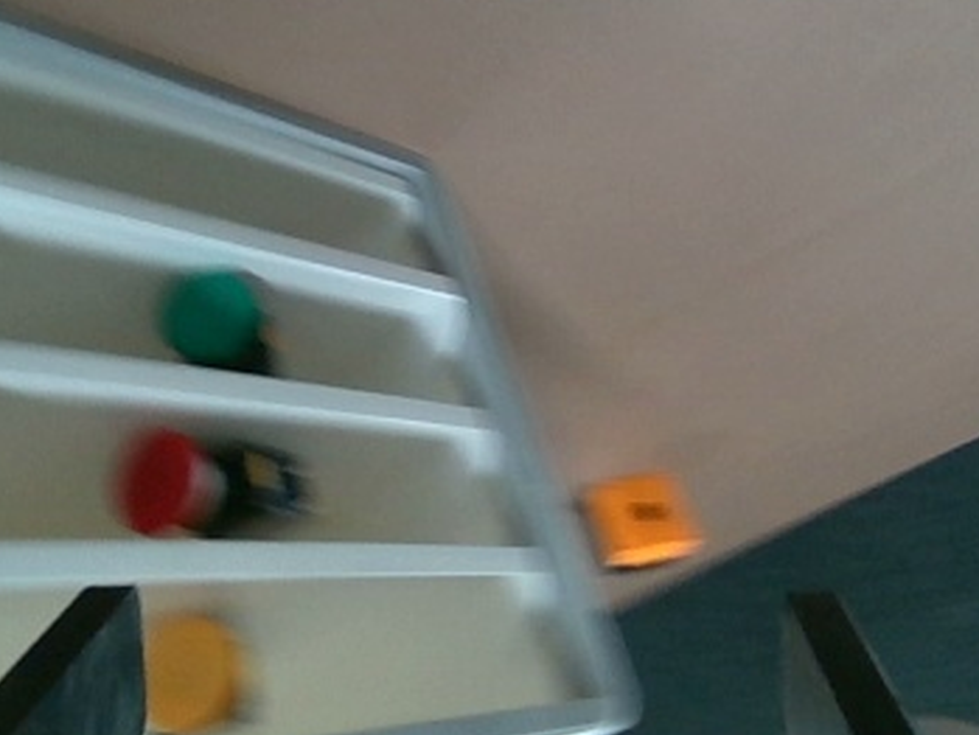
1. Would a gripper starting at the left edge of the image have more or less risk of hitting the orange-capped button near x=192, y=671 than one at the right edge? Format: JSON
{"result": "more"}
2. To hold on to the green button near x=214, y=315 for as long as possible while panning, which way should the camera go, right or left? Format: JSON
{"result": "left"}
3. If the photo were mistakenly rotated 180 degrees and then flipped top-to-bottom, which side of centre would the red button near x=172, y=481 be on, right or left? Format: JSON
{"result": "right"}
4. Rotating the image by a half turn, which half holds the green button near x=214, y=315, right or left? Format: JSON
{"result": "right"}
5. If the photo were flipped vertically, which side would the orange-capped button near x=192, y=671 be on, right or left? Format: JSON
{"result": "left"}
